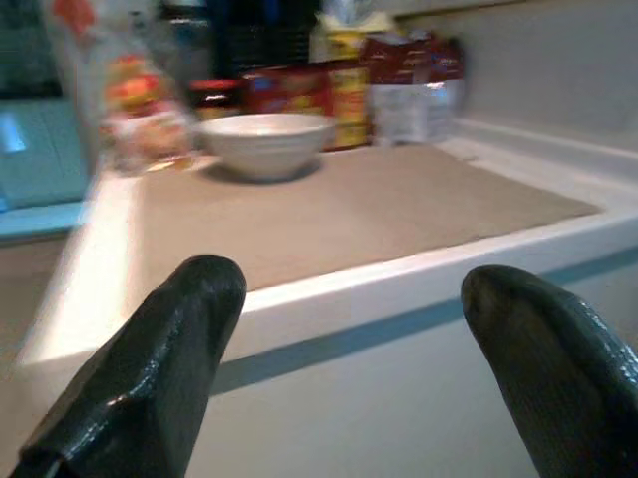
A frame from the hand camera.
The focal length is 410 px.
Which is further into the scene, the spot at pixel 335,123 or the spot at pixel 63,331? Format: JSON Answer: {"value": "spot at pixel 335,123"}
Let me know the depth of the spot at pixel 503,323. [mm] A rough figure will do. Format: JSON Answer: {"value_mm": 85}
Estimate how far from the lens the spot at pixel 181,218 is. [mm] A rough figure will do. Format: JSON Answer: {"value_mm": 390}
Camera distance of the spot at pixel 201,391? [mm] A rough figure will do. Format: JSON Answer: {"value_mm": 78}
So how far is the spot at pixel 335,123 from the spot at pixel 503,323? [mm] A rough figure will do. Format: JSON Answer: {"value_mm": 542}
distance from camera to the spot at pixel 117,60? [mm] A rough figure will do. Format: JSON Answer: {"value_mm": 502}
From the spot at pixel 201,391, how far is the spot at pixel 52,309? [mm] A rough figure will do. Format: JSON Answer: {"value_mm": 235}
Give me the depth of the spot at pixel 52,309. [mm] A rough figure will do. Format: JSON Answer: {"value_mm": 258}
